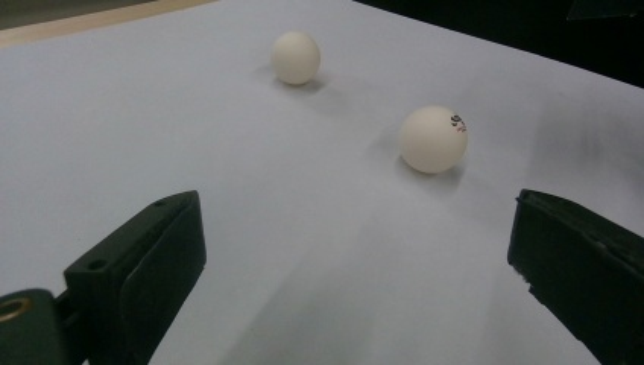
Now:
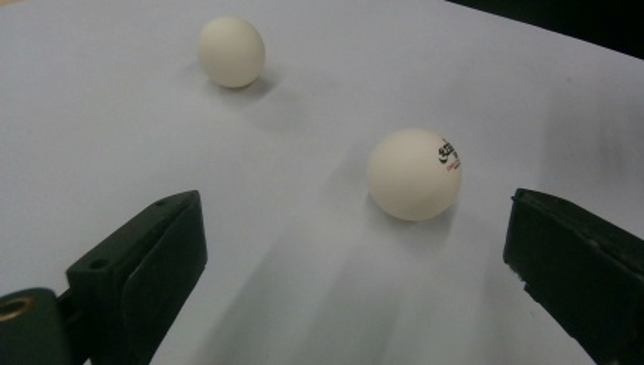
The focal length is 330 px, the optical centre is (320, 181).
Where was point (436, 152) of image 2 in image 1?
[449, 119]
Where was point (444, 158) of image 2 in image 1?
[454, 123]
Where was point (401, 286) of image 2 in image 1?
[423, 214]
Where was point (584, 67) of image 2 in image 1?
[574, 86]
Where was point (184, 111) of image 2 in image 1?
[258, 99]
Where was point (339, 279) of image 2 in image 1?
[378, 206]
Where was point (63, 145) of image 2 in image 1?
[174, 114]
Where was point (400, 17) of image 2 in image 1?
[420, 43]
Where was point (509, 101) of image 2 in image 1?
[509, 106]
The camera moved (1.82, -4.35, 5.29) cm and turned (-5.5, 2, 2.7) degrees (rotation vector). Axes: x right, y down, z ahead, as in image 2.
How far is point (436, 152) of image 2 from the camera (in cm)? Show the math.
In image 1: (449, 119)
Lens distortion: small
Without the rotation = (449, 119) rotated by (5.5, -2, -2.7) degrees = (435, 81)
Shift in y = 81 − 152 = -71 px
Pixels from centre = 81 − 181 = -100 px
Depth = (focal length × move down − pixels from centre × move ahead) ÷ shift = (330 × (-4.35) − (-100) × 5.29) ÷ (-71) = (-1435.5 − (-529)) ÷ (-71) = -906.5 ÷ (-71) = 12.8 cm
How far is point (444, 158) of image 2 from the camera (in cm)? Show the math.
In image 1: (454, 123)
Lens distortion: small
Without the rotation = (454, 123) rotated by (5.5, -2, -2.7) degrees = (440, 85)
Shift in y = 85 − 158 = -73 px
Pixels from centre = 85 − 181 = -96 px
Depth = (focal length × move down − pixels from centre × move ahead) ÷ shift = (330 × (-4.35) − (-96) × 5.29) ÷ (-73) = (-1435.5 − (-507.84)) ÷ (-73) = -927.66 ÷ (-73) = 12.7 cm
